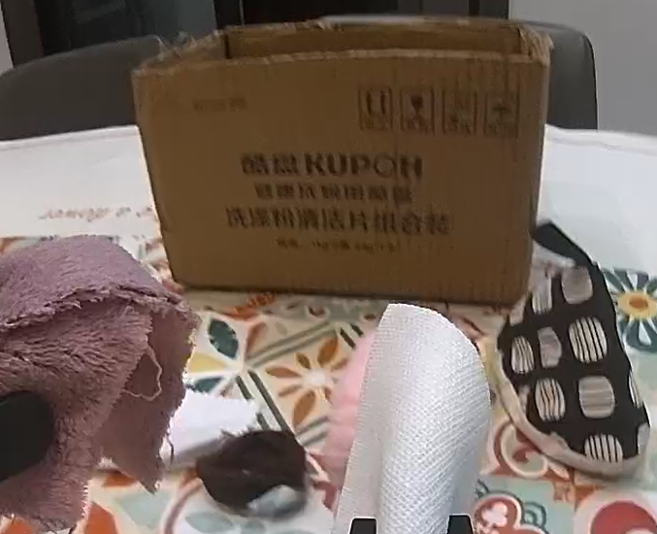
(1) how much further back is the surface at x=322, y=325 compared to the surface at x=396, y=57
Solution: around 70 mm
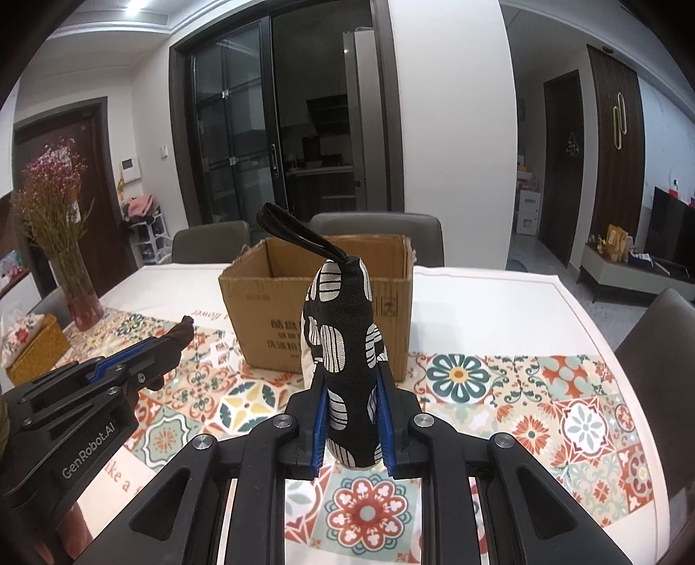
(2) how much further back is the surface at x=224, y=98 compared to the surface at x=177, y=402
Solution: around 937 mm
